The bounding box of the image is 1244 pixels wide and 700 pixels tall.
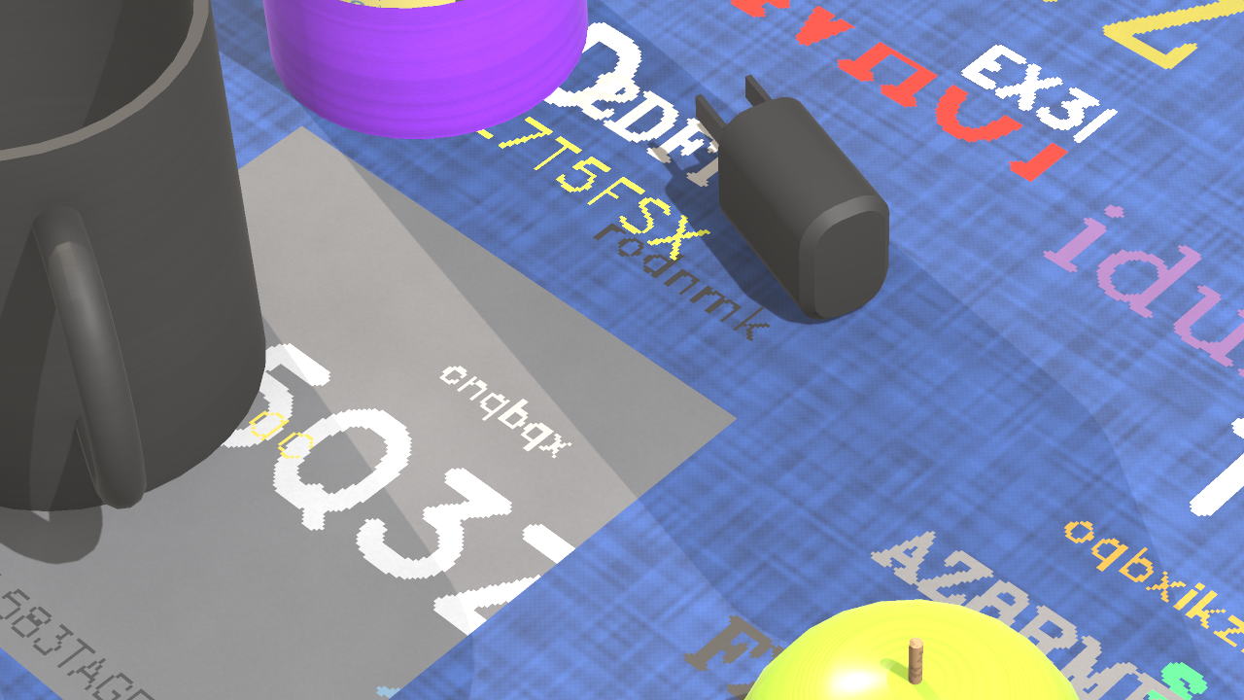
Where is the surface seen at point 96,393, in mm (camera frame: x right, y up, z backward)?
(-100, -8, -693)

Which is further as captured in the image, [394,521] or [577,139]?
[577,139]

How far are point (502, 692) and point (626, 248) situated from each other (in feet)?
0.418

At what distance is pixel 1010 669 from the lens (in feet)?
2.129

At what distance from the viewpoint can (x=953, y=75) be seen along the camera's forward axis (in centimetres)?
84.7

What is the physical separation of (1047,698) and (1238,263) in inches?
7.18

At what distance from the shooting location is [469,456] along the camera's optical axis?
77.1cm

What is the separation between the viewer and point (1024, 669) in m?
0.651

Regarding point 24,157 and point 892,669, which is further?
point 24,157

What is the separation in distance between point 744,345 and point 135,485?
0.480 feet

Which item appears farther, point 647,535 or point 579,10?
point 579,10

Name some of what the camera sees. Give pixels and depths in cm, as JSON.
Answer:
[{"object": "charger", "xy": [800, 203], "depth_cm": 77.4}]

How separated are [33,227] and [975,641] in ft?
0.657

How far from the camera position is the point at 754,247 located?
799mm

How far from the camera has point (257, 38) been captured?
0.867m

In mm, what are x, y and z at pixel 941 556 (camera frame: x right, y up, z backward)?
(66, -42, -746)

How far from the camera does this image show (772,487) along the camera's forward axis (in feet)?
2.498

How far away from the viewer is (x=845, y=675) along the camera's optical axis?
64.7cm
